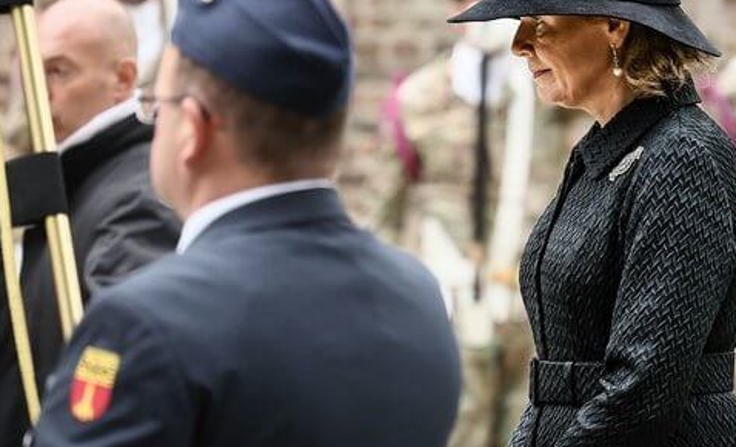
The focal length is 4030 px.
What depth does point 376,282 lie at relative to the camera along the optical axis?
4.31m

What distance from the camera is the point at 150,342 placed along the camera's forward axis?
12.8 ft

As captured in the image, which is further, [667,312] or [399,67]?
[399,67]

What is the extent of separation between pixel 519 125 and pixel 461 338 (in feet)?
2.28

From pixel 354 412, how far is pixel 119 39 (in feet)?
12.6

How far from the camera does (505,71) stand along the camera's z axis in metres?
12.8

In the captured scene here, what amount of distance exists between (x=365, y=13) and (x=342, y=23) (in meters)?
11.7

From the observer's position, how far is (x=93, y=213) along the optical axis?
23.2 ft

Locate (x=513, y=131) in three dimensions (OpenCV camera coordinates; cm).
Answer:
(46, -29, 1267)

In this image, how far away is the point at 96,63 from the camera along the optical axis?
780 centimetres

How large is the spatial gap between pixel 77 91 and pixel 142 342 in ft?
12.7

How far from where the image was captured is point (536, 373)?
5.83 meters

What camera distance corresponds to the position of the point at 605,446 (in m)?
5.38

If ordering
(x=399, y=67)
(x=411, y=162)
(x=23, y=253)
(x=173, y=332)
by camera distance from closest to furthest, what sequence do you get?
1. (x=173, y=332)
2. (x=23, y=253)
3. (x=411, y=162)
4. (x=399, y=67)

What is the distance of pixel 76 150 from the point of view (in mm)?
7220

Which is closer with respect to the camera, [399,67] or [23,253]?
[23,253]

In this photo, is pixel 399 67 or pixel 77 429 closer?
pixel 77 429

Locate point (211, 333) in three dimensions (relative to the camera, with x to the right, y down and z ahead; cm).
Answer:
(-15, 11, 395)

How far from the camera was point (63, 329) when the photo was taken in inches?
222

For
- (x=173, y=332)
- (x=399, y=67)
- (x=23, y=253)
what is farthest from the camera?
(x=399, y=67)

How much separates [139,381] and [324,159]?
0.50m

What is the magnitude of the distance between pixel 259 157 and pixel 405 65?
11887 millimetres

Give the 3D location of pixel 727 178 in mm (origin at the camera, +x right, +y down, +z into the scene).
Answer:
(497, -63, 5563)
